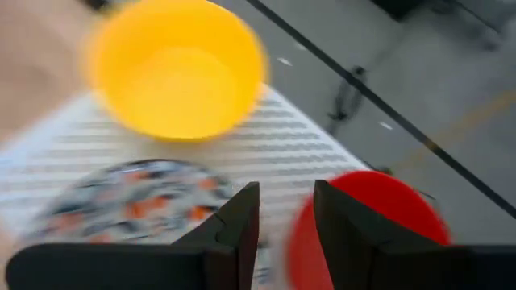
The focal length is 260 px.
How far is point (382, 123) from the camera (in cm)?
155.9
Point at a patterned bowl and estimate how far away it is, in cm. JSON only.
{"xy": [121, 197], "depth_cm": 16.3}
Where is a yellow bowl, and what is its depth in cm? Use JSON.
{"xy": [178, 68], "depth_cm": 22.5}
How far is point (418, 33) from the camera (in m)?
1.967
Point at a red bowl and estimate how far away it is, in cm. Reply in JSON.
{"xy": [385, 200], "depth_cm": 19.4}
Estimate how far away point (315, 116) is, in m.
1.459
